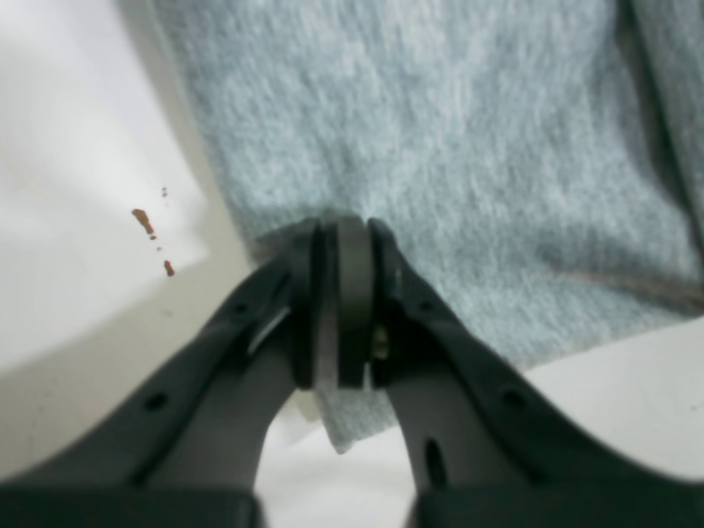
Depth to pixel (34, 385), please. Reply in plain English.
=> Pixel (34, 385) appears at a camera distance of 125 millimeters.
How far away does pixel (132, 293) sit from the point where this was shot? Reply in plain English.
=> Seen from the camera, pixel (132, 293) lies at a depth of 121 millimeters.
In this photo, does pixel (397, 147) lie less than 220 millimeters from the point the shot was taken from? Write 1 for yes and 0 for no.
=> 1
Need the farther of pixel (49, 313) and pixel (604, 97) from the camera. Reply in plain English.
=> Looking at pixel (49, 313) and pixel (604, 97), the one further back is pixel (604, 97).
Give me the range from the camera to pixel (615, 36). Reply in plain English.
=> Pixel (615, 36) appears at a camera distance of 135 millimeters.
